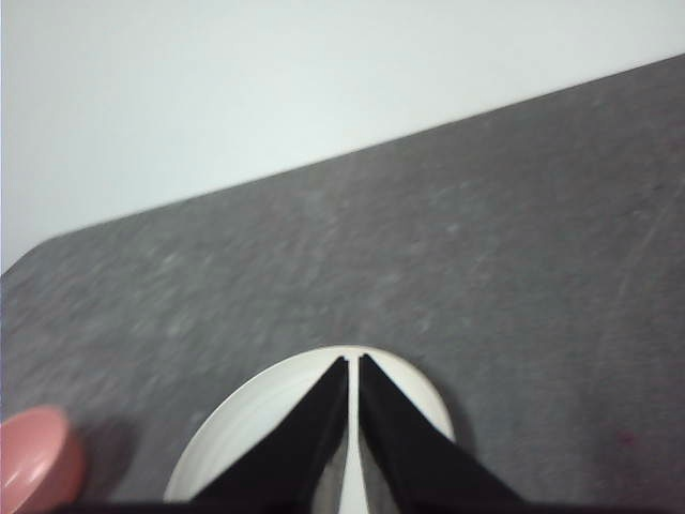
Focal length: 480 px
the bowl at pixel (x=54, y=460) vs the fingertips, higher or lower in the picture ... lower
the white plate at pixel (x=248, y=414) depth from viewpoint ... 37.8 cm
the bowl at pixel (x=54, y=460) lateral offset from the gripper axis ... 21.8 cm left
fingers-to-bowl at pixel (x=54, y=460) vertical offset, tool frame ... 19.6 cm down
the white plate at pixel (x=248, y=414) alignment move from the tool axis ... 8.0 cm left, then 18.1 cm down
